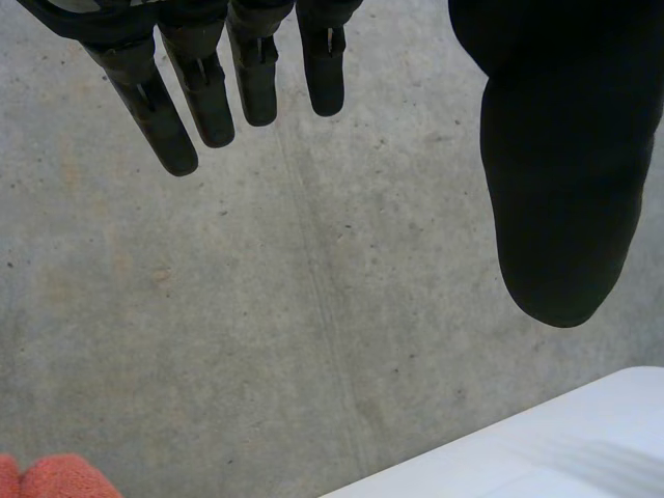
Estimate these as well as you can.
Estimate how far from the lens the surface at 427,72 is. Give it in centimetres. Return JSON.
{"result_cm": 84.2}
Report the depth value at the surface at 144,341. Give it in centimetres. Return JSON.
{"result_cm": 61.8}
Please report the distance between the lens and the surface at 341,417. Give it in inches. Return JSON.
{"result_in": 27.1}
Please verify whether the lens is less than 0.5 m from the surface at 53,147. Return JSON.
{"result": false}
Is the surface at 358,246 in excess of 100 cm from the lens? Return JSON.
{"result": false}
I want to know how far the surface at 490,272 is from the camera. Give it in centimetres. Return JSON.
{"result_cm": 81.6}
